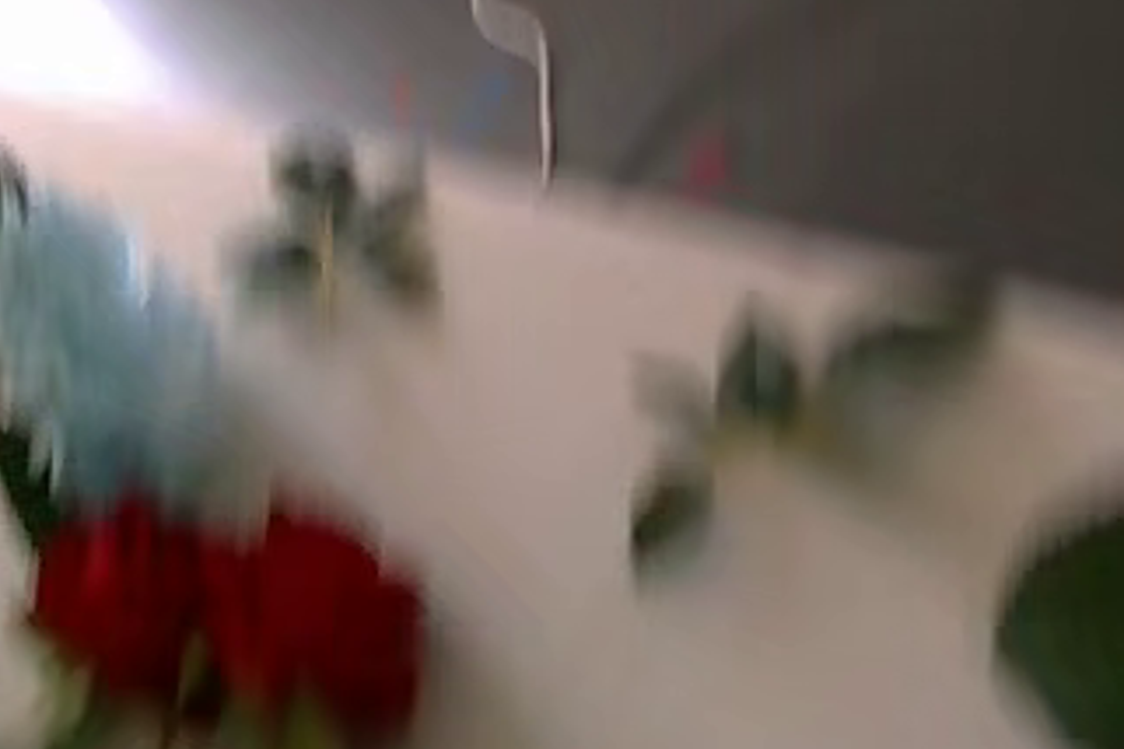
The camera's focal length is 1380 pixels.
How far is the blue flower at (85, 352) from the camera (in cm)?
57.0
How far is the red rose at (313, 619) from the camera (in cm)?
46.6
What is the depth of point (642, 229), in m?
0.590
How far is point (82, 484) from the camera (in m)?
0.547
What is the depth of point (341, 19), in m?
2.175
